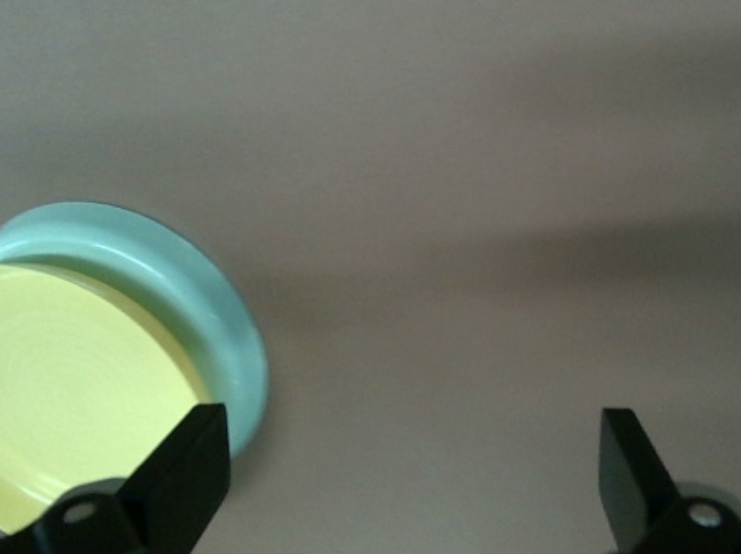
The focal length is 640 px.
Prompt: how far forward must the claw go to be level with the yellow plate at (64, 383)
Give it in centimetres. Format: JSON
Response: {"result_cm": 17.4}

